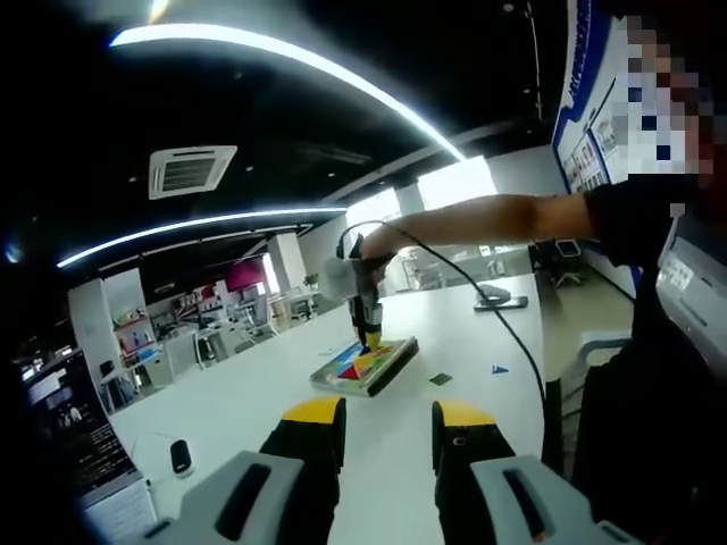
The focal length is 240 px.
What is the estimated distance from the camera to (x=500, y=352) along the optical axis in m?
0.379

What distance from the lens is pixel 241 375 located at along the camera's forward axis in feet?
2.060

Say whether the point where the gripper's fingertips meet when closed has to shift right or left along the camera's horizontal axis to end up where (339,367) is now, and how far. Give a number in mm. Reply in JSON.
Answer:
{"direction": "left", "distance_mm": 81}

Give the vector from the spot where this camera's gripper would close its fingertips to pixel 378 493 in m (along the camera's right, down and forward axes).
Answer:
(0.002, 0.160, 0.057)

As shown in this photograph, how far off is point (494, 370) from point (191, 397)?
2.640ft

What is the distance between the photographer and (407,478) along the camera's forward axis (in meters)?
0.194

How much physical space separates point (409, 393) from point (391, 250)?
24.2 cm

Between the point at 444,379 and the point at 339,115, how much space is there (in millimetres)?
2692

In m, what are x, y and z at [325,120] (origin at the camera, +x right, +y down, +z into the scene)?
(-0.583, -1.824, 2.082)

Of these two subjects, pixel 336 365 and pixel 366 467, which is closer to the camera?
pixel 366 467

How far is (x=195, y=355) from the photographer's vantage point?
1.516 meters

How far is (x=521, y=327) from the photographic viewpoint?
1.428 feet

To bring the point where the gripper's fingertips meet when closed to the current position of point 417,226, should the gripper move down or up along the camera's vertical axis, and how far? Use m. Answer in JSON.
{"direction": "up", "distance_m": 0.155}

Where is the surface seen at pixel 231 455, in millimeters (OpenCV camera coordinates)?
(-237, 266, 259)

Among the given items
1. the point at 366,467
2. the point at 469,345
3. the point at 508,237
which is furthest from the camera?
the point at 469,345

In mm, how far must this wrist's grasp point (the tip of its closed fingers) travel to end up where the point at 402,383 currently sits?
294

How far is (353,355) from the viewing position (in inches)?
20.22

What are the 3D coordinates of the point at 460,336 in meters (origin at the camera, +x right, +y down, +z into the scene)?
(0.178, 0.103, 0.500)

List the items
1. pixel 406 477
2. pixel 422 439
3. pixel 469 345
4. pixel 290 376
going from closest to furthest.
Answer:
pixel 406 477 → pixel 422 439 → pixel 469 345 → pixel 290 376

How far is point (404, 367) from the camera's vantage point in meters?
0.444

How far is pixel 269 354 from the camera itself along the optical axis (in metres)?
0.775

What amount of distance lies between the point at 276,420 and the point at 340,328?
1.709 ft

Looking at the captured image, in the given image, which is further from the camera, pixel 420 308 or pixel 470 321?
pixel 420 308

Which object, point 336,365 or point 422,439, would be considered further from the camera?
point 336,365

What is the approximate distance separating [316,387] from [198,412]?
13.55 inches

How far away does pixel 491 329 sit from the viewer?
1.558ft

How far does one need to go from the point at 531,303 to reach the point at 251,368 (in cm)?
84.6
